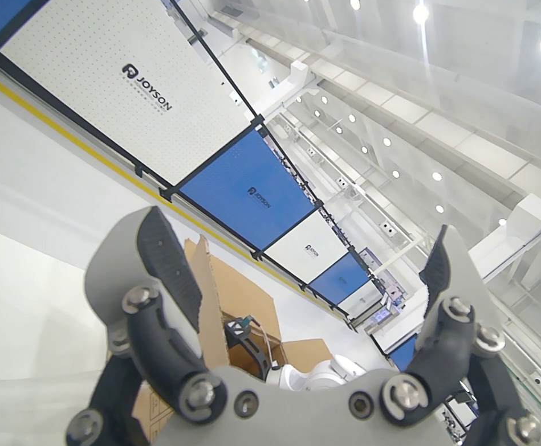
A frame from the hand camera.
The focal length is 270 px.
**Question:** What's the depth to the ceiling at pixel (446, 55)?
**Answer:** 724 centimetres

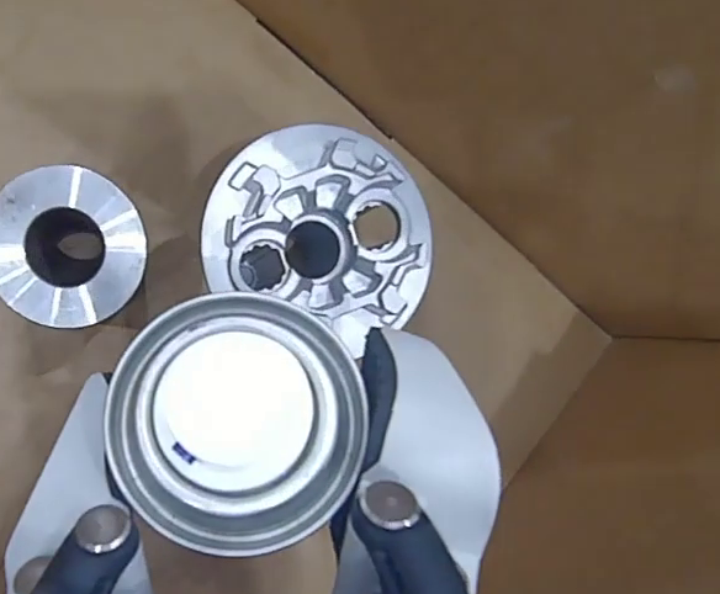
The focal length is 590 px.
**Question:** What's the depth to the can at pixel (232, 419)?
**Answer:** 10 centimetres

